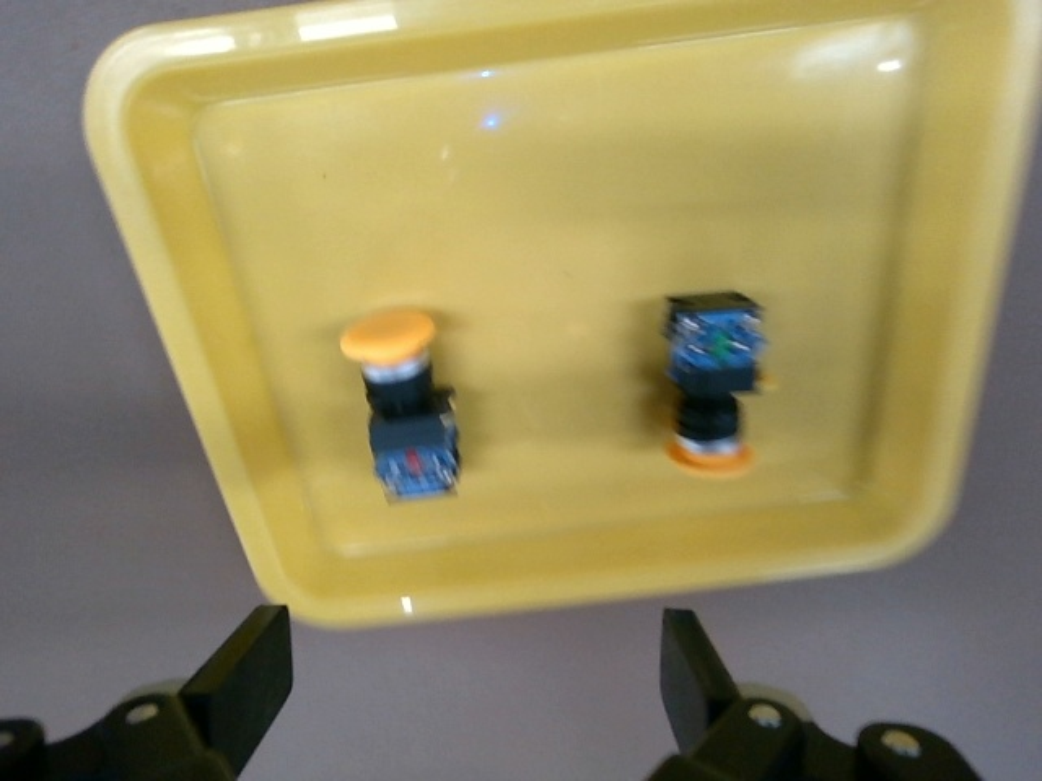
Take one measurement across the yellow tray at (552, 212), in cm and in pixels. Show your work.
True size: about 33.9 cm
Edges: (153, 314), (993, 314)
Apparent size = 993 - 153 = 840 px
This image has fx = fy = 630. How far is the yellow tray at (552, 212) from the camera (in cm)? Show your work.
Distance from the camera = focal length * true size / apparent size = 630 * 33.9 / 840 = 25.4 cm
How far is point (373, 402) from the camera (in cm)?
26.8
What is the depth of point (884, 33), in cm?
23.7
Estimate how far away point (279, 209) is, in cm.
25.9
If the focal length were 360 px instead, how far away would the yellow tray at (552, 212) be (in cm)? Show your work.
Distance from the camera = focal length * true size / apparent size = 360 * 33.9 / 840 = 14.5 cm
